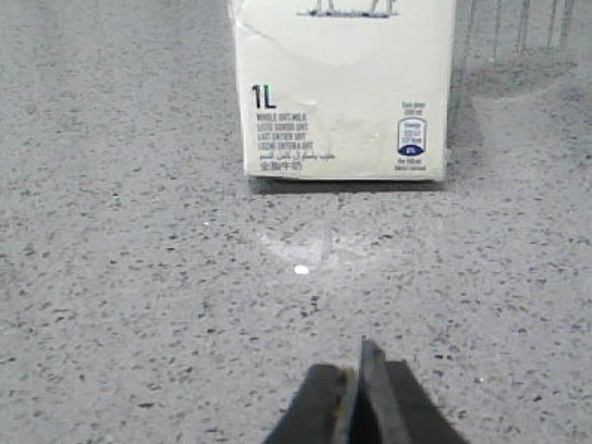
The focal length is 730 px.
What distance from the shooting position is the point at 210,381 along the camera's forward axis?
19.3 cm

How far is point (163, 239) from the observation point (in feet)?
0.831

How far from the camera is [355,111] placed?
258 mm

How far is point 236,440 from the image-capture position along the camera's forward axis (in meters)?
0.175

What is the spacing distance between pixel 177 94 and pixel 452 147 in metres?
0.141

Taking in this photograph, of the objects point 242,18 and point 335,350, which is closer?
point 335,350

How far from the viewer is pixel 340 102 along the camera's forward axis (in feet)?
0.841

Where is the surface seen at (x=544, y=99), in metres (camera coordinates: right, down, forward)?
(0.119, -0.059, 0.346)

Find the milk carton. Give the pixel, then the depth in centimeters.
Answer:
(344, 53), 24.8 centimeters

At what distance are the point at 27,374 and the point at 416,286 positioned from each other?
11.2cm

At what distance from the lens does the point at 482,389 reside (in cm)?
18.5

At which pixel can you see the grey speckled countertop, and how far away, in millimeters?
[69, 289], 231 millimeters

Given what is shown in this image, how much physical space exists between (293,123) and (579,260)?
10.8 centimetres

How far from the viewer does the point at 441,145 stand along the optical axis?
10.36 inches

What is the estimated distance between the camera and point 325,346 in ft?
0.663

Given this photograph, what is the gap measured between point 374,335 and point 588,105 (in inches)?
7.77

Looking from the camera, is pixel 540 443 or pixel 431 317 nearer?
pixel 540 443

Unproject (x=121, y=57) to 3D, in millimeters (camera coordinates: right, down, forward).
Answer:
(-95, -90, 415)
